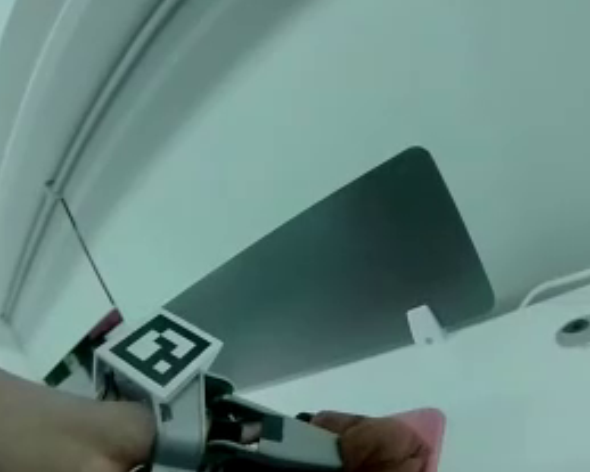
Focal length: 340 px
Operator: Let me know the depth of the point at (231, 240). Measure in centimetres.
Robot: From the look of it, the point at (231, 240) is 94.3 cm from the camera.
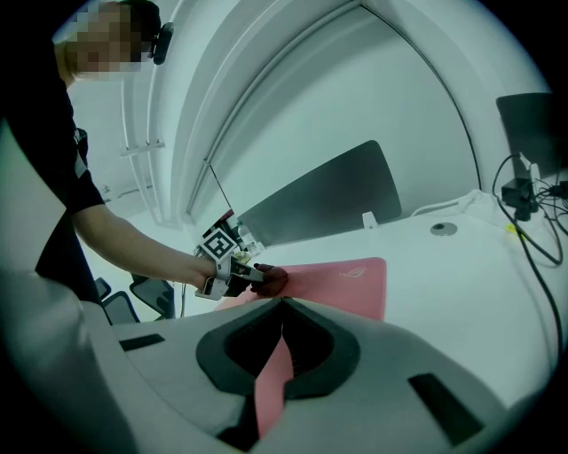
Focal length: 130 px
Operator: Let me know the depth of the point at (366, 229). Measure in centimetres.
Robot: From the look of it, the point at (366, 229) is 39.5 cm from the camera.
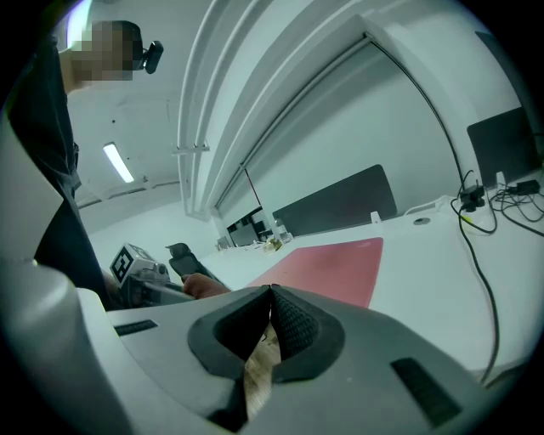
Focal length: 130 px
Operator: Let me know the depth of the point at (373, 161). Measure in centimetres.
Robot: From the look of it, the point at (373, 161) is 61.3 cm from the camera.
